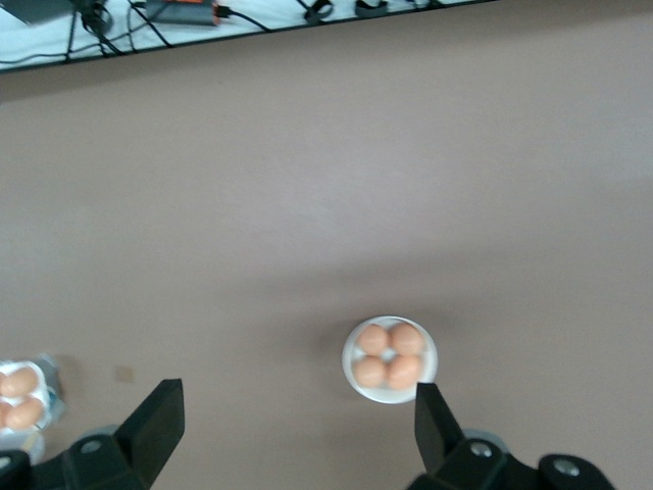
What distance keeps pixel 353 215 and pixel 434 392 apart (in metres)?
0.44

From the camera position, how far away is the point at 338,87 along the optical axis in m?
0.56

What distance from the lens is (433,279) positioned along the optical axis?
0.56 m

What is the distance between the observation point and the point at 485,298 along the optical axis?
0.56m

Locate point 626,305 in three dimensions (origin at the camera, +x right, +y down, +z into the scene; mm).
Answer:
(422, 84, 554)

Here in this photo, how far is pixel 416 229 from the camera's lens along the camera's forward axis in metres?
0.56

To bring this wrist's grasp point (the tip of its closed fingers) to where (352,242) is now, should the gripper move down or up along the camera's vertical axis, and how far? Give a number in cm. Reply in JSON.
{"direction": "up", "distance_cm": 6.6}

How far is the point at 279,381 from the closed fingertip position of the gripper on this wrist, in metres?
0.44

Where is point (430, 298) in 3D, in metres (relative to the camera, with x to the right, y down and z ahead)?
(0.144, 0.074, 0.563)

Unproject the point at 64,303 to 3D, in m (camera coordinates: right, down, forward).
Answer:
(-0.394, 0.085, 0.583)

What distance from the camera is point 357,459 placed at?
578mm

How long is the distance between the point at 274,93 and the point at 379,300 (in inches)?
12.98

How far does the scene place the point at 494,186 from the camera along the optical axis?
1.815ft

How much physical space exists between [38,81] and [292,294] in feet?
1.58

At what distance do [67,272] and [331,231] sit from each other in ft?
1.30

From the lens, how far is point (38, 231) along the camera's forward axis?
1.900 ft

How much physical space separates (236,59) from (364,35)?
0.606 ft

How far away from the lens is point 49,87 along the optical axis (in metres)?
0.57

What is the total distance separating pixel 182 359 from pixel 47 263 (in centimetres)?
24.6

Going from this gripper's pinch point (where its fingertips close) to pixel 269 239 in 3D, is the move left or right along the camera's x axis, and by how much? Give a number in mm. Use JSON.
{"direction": "left", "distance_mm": 74}

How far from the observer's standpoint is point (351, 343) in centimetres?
53.6

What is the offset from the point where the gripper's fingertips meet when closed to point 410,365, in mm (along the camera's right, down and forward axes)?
(118, 98, 356)
